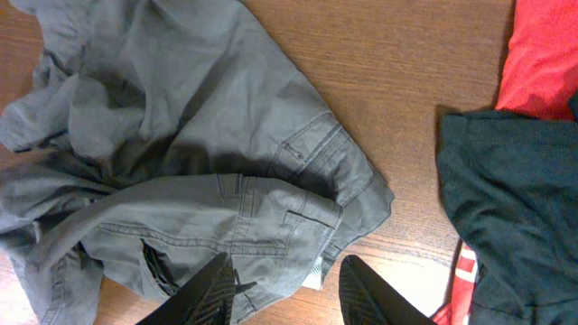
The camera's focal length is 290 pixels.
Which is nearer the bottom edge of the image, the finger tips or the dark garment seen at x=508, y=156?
The finger tips are closer to the bottom edge than the dark garment seen at x=508, y=156.
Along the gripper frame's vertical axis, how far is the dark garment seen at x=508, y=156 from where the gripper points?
The gripper should go 0.040 metres down.
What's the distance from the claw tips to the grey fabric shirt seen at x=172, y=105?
Looks like 0.272 metres.
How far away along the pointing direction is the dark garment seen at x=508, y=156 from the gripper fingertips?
Roughly 0.185 metres ahead of the tips.
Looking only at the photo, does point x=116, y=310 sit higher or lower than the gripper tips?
In the photo, point x=116, y=310 appears lower than the gripper tips.
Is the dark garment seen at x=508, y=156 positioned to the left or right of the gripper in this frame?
Pretty sure it's right.
